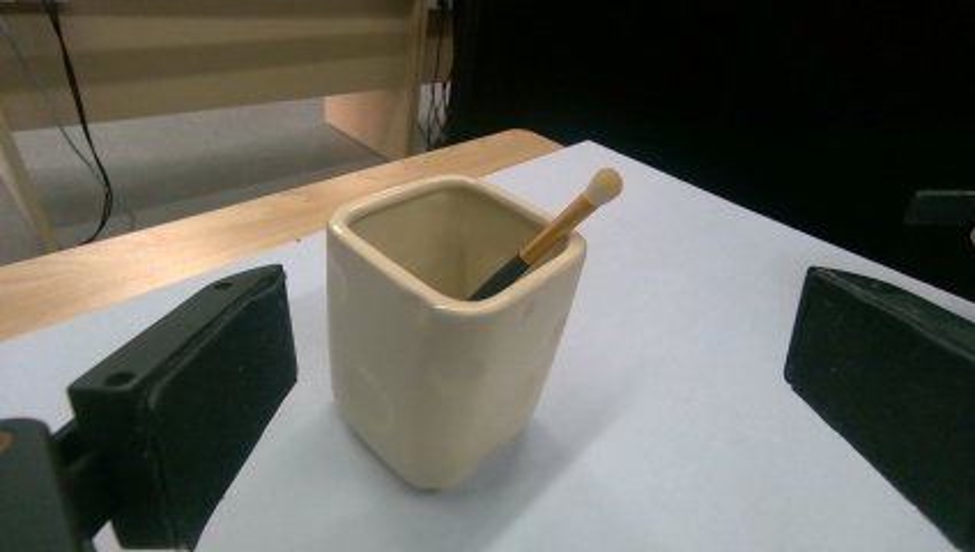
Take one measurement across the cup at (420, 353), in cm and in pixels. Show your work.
Physical size: about 13.1 cm
Opposite edges: (384, 461), (478, 180)
Apparent size = sqrt((478 - 384)^2 + (461 - 180)^2) = 296 px
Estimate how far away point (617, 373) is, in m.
0.30
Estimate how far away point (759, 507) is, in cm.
24.0
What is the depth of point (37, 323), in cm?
28.2
